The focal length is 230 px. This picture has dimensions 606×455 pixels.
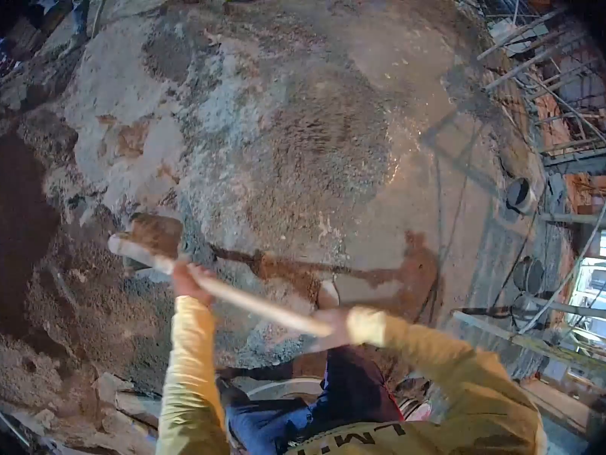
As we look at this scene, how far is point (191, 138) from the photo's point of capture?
2.782ft

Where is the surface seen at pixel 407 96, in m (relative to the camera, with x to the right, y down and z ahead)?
(0.638, -0.803, 1.153)

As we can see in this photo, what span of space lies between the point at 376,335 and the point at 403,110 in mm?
1263

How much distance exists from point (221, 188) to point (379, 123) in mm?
873

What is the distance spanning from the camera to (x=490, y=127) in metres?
1.23

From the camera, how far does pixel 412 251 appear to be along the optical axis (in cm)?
113.1

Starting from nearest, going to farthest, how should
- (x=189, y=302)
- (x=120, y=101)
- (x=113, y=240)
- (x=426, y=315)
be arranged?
(x=189, y=302) → (x=113, y=240) → (x=120, y=101) → (x=426, y=315)

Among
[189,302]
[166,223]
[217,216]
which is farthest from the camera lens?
[217,216]

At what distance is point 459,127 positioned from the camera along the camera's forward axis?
1222 millimetres

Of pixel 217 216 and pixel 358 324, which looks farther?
pixel 217 216

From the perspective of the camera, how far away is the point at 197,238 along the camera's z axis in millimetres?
889

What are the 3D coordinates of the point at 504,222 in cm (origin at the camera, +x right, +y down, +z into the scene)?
(147.3, -6.3, 122.1)

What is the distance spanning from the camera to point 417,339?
0.34m

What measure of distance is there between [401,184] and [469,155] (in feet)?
2.19

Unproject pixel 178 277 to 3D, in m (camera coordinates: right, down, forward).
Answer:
(-0.270, 0.106, 0.443)

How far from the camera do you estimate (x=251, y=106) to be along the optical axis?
692 millimetres

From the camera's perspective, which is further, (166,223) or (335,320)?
(166,223)

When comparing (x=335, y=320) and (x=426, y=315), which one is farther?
(x=426, y=315)

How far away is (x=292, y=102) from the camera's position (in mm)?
757

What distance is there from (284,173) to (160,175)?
0.47m

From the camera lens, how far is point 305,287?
0.95 meters

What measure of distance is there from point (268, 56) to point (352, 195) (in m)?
0.80

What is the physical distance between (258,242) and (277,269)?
14.6 centimetres
